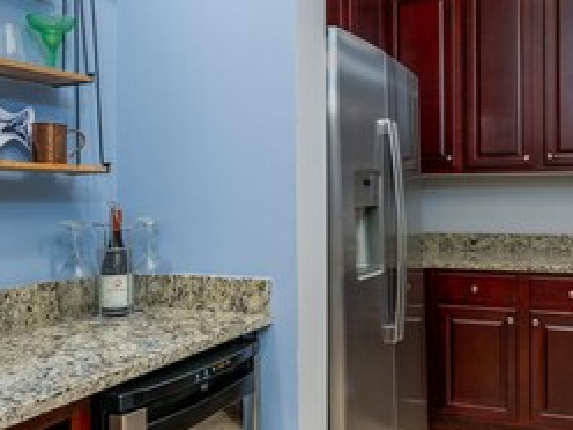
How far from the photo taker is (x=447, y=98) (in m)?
3.13

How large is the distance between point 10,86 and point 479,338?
228 centimetres

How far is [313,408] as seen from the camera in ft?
5.98

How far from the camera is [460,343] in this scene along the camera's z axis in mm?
2927

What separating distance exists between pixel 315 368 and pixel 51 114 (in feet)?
3.59

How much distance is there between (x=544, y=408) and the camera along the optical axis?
2.74m

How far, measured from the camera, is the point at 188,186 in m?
1.92

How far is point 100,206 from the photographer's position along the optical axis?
2.03 metres

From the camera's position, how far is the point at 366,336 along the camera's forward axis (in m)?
2.02

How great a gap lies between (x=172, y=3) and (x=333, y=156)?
0.70m

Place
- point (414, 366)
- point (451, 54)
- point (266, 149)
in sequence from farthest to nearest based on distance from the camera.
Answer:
point (451, 54) > point (414, 366) > point (266, 149)

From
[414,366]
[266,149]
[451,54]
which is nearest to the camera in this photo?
[266,149]

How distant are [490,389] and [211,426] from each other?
183 cm

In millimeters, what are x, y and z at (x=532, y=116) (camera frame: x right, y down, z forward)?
(1338, -530, 2926)

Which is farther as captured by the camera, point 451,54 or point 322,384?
point 451,54

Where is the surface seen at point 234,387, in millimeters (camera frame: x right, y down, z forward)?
(-113, 447, 1600)

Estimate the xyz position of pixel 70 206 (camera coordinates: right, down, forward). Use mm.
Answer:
(-629, -30, 1964)

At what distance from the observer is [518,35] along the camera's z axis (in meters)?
2.94

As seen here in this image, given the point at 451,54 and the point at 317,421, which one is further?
the point at 451,54

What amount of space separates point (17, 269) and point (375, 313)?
1.10 metres

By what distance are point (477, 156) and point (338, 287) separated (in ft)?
5.23

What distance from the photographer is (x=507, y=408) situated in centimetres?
282

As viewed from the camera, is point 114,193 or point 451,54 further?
point 451,54
